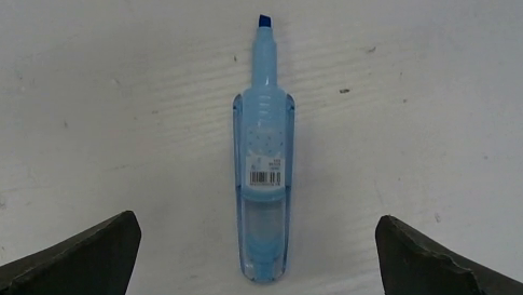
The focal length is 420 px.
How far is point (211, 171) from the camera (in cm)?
19.5
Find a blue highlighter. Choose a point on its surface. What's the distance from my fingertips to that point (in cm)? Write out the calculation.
Where the fingertips would meet: at (256, 226), depth ~ 14.9 cm
Blue highlighter: at (263, 110), depth ~ 18.1 cm
Forward = object depth - fingertip depth = 18.1 - 14.9 = 3.2 cm
Right of the fingertips ~ 0.2 cm
Down from the fingertips ~ -4.6 cm
Total distance = sqrt(forward**2 + right**2 + down**2) = sqrt(3.2**2 + 0.2**2 + (-4.6)**2) = 5.6 cm
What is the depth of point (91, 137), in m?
0.192
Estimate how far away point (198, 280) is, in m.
0.200
